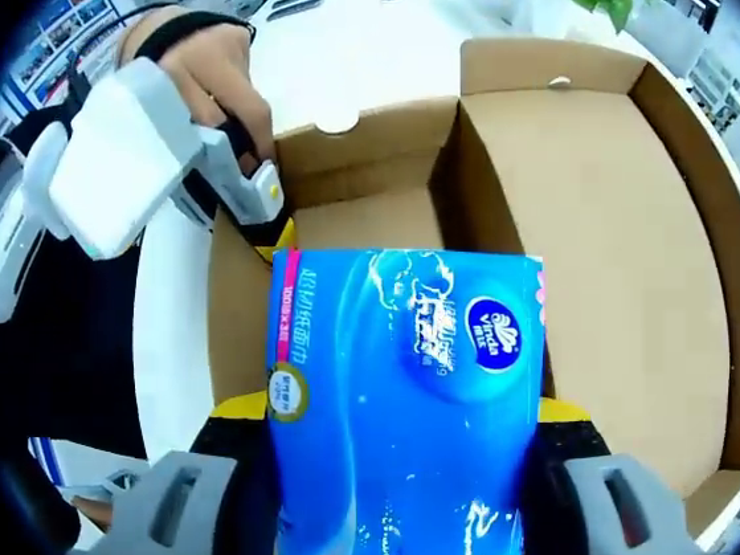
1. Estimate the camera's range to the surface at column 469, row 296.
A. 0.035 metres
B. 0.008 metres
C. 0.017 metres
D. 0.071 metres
D.
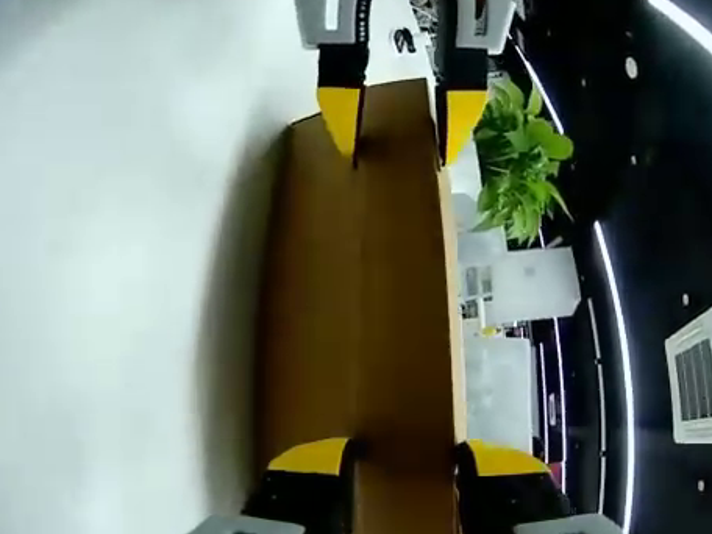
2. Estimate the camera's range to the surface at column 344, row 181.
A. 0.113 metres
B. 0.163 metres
B.
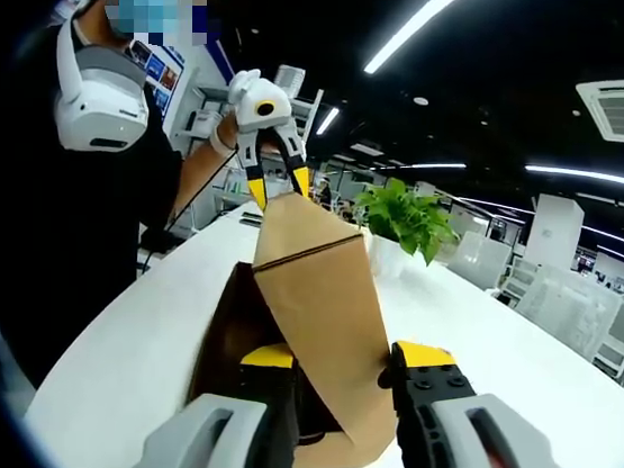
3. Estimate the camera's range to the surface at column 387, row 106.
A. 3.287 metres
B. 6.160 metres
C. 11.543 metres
A.
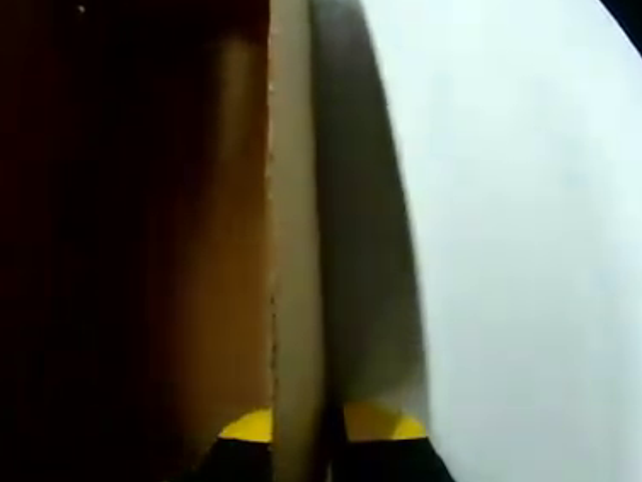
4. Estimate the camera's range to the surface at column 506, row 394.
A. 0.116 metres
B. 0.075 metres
A.
